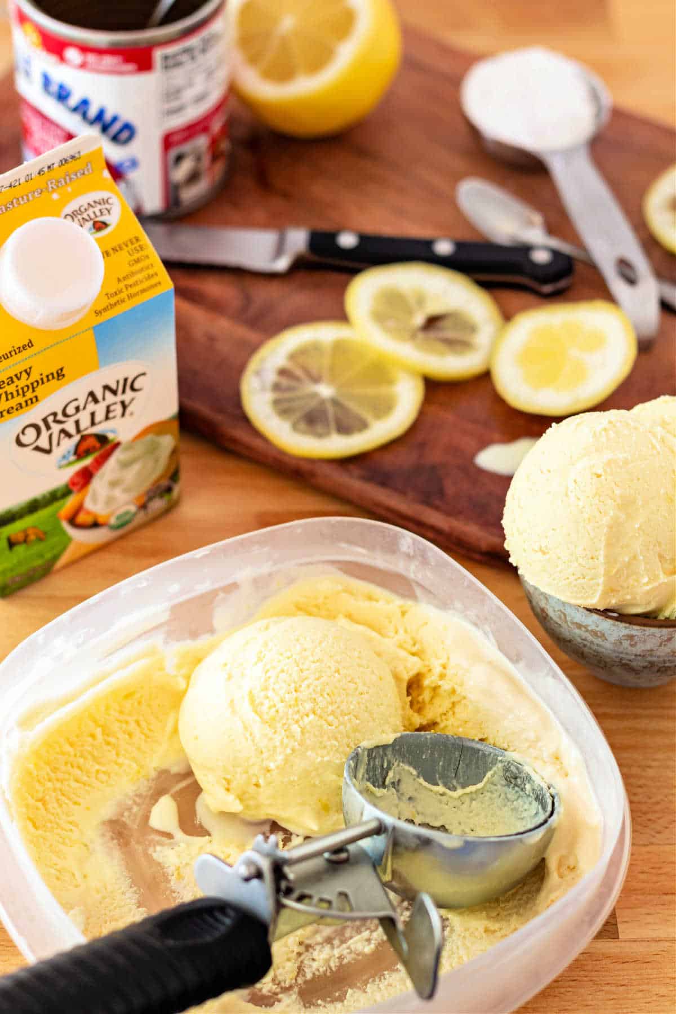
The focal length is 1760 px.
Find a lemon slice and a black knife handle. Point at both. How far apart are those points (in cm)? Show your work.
Lemon slice: at (328, 392), depth ≈ 56.9 cm
Black knife handle: at (448, 256), depth ≈ 59.3 cm
Difference across the image ≈ 6.2 cm
Depth difference = 59.3 - 56.9 = 2.4 cm
Distance = √(difference across the image² + depth difference²) = √(6.2² + 2.4²) = 6.6 cm
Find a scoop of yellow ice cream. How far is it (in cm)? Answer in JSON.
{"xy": [286, 718], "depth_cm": 47.5}
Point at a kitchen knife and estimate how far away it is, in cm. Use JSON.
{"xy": [357, 253], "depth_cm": 59.5}
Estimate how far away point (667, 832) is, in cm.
49.9
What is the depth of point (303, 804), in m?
0.475
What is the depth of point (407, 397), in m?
0.568
